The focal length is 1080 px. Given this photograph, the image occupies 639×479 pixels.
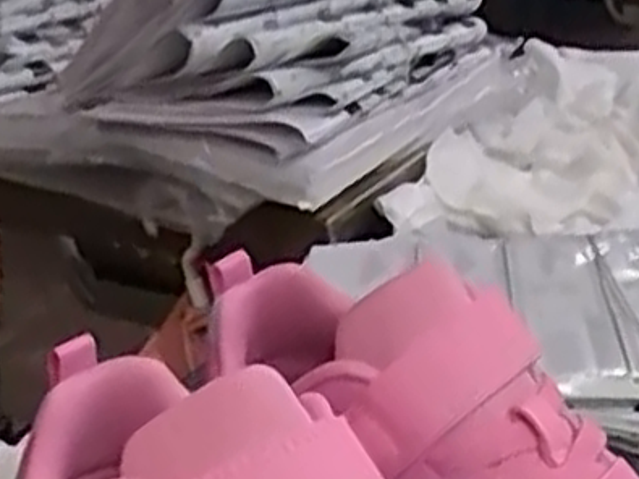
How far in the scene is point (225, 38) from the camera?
56.8 centimetres

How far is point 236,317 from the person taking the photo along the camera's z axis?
1.084ft

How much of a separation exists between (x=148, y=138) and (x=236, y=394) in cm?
35.8

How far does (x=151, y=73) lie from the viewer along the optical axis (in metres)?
0.58

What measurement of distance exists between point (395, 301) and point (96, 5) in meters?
0.59

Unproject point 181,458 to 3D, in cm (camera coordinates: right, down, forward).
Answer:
(-3.0, 4.8, 24.0)

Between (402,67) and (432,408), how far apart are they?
0.41 metres

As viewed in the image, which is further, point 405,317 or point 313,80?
point 313,80

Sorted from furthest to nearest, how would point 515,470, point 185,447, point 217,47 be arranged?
point 217,47 → point 515,470 → point 185,447

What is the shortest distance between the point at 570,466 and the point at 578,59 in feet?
1.95

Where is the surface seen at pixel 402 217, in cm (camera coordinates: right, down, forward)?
(4.7, -1.3, 61.9)

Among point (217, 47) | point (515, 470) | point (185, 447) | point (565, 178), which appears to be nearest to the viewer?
point (185, 447)

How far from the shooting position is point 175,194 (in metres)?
0.61

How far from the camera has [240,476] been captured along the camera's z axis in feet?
0.79

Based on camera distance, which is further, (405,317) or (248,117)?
(248,117)

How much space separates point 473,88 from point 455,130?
0.05 m

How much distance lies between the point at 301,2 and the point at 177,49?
0.08 m

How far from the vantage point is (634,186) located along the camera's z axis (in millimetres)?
651

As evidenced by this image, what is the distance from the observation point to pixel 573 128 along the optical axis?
721mm

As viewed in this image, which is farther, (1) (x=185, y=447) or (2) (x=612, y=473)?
(2) (x=612, y=473)

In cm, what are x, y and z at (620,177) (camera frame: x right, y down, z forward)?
(18.7, -3.9, 65.9)

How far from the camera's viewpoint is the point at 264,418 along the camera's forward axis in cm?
25.1

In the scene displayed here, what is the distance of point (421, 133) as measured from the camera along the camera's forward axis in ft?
2.23
